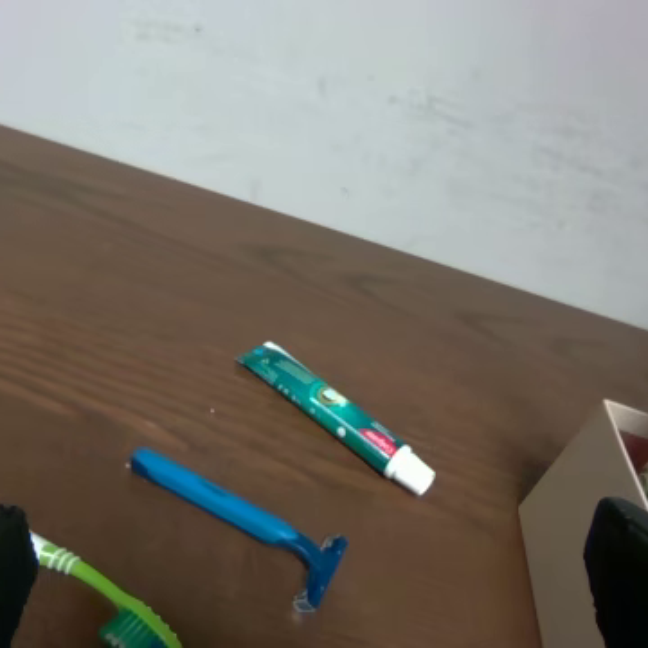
### Does a band rising from the image's bottom edge touch the toothbrush @ (x=134, y=621) before it touches the blue razor @ (x=153, y=467)?
yes

### If I add a logo on one half, which half keeps it off the blue razor @ (x=153, y=467), right or left?
right

